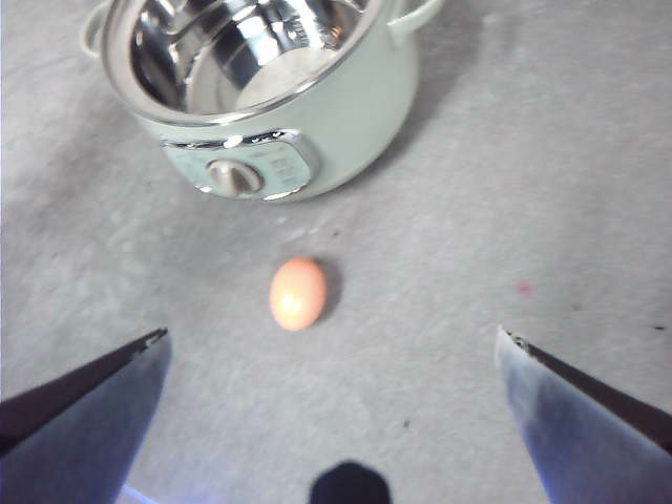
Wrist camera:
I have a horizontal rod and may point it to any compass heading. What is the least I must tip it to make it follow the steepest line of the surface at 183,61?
70°.

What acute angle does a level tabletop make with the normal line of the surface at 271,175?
7°.

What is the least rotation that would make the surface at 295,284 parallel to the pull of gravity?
80°.

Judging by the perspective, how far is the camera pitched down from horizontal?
64°.

